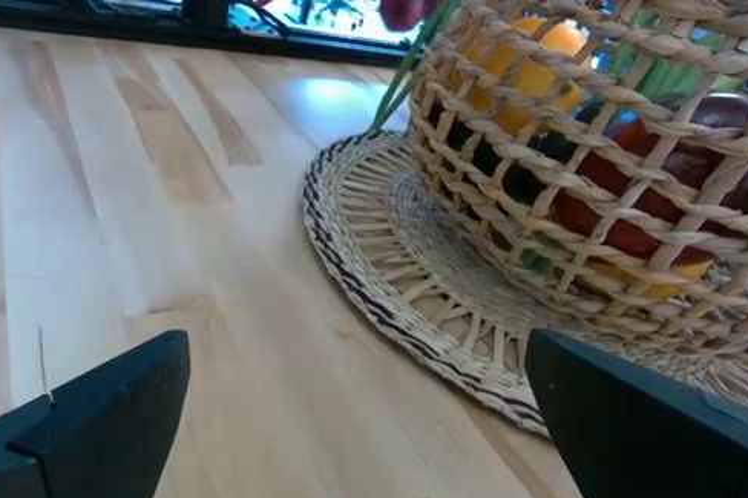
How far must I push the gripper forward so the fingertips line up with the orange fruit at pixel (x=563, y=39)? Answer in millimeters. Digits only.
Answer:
160
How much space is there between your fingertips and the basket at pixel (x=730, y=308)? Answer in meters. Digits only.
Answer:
0.200
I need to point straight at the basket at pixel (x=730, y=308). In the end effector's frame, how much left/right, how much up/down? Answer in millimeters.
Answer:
right 169 / down 33
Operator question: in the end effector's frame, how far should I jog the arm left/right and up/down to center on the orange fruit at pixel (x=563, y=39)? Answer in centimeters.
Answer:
right 10.2 / up 8.0
